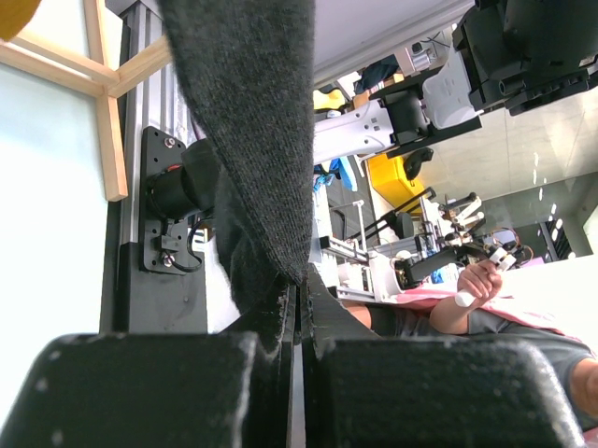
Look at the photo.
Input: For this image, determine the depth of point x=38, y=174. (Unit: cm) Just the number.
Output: 35.8
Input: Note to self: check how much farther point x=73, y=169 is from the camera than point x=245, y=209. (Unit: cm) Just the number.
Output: 28.8
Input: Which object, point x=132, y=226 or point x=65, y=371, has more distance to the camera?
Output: point x=132, y=226
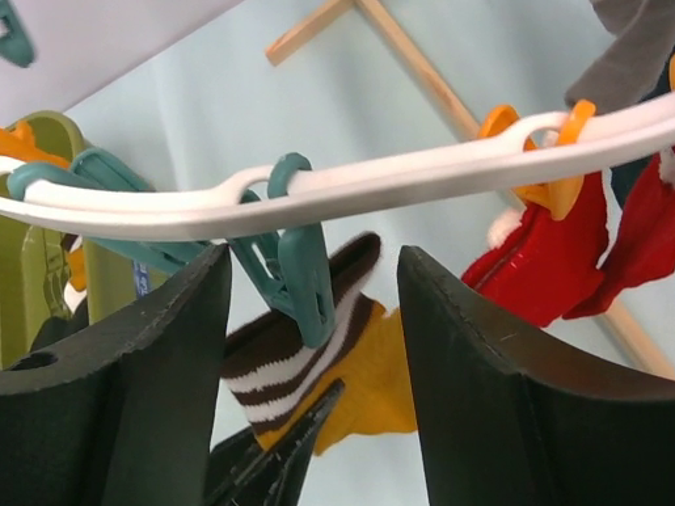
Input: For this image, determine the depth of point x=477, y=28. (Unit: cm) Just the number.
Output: 65.1
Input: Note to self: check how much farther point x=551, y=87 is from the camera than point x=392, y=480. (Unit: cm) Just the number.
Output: 9.1
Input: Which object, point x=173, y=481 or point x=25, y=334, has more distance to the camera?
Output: point x=25, y=334
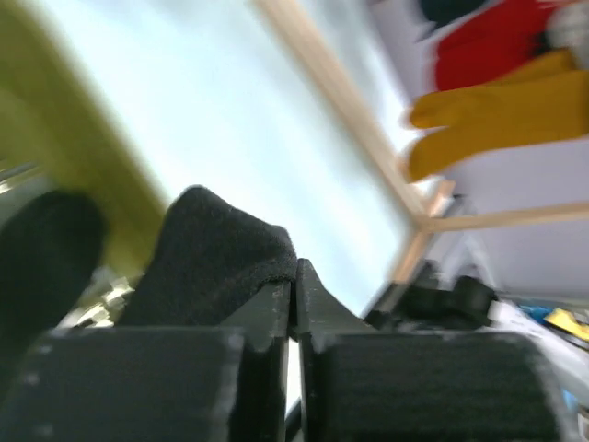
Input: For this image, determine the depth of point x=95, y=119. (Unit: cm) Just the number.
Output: 25.9
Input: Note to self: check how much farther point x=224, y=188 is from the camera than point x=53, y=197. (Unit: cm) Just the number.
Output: 15.0
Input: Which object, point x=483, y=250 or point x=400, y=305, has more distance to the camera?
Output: point x=483, y=250
